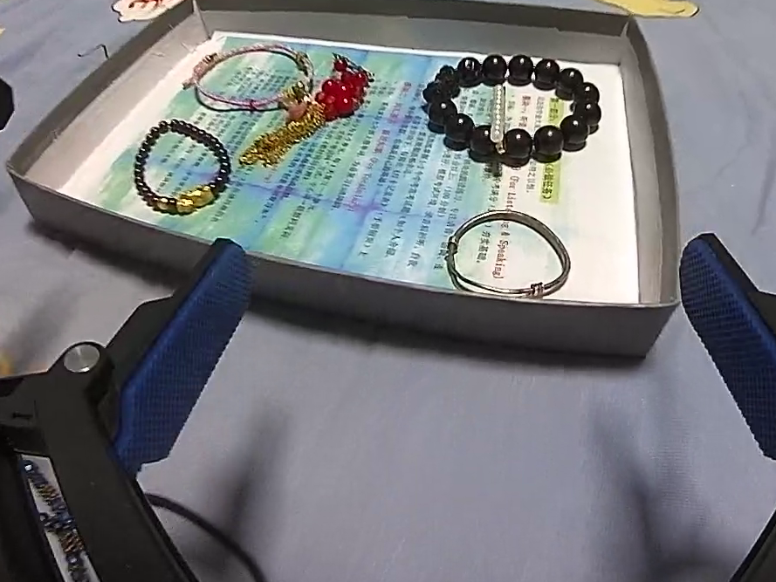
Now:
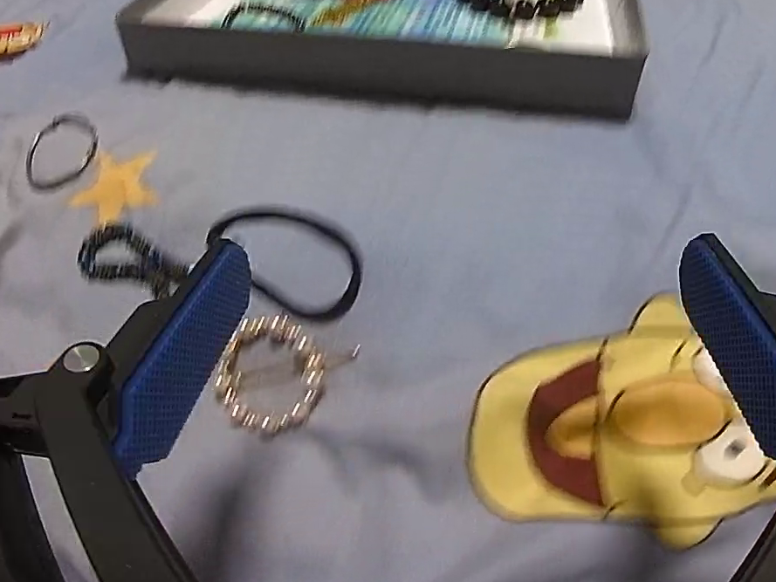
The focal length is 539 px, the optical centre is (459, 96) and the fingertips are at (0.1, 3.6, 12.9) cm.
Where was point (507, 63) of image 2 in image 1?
[486, 310]
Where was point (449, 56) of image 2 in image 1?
[406, 297]
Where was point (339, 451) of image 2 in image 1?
out of view
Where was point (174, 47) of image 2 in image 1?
[72, 215]
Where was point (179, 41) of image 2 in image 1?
[75, 211]
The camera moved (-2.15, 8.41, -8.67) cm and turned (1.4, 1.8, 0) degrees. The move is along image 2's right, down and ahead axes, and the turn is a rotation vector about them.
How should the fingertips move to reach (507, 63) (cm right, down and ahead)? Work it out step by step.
Same point in image 1: (486, 310)
Lens distortion: small
Corrected for the turn = (486, 310) rotated by (-1.4, -1.8, 0) degrees = (469, 325)
Parallax in y = 325 - 63 = 262 px
Pixels from centre = 325 - 96 = 229 px
Depth = (focal length × move down - pixels from centre × move ahead) / parallax = (539 × 8.41 - 229 × (-8.67)) / 262 = (4532.99 - (-1985.43)) / 262 = 6518.42 / 262 = 24.9 cm
Right of the camera = (x - centre x) × depth / focal length = (507 - 459) × 24.9 / 539 = 2.2 cm
Down from the camera = (y - centre y) × depth / focal length = (63 - 96) × 24.9 / 539 = -1.5 cm
Offset = (right, down, depth) - fingertips = (2.2, -1.5, 24.9) - (0.1, 3.6, 12.9) = (2.1, -5.1, 12.0) cm
Would closing now pinch that exact spot? no
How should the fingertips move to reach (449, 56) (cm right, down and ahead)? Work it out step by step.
Same point in image 1: (406, 297)
Lens distortion: small
Corrected for the turn = (406, 297) rotated by (-1.4, -1.8, 0) degrees = (388, 313)
Parallax in y = 313 - 56 = 257 px
Pixels from centre = 313 - 96 = 217 px
Depth = (focal length × move down - pixels from centre × move ahead) / parallax = (539 × 8.41 - 217 × (-8.67)) / 257 = (4532.99 - (-1881.39)) / 257 = 6414.38 / 257 = 25.0 cm
Right of the camera = (x - centre x) × depth / focal length = (449 - 459) × 25.0 / 539 = -0.5 cm
Down from the camera = (y - centre y) × depth / focal length = (56 - 96) × 25.0 / 539 = -1.9 cm
Offset = (right, down, depth) - fingertips = (-0.5, -1.9, 25.0) - (0.1, 3.6, 12.9) = (-0.6, -5.5, 12.1) cm
Would closing now pinch that exact spot? no
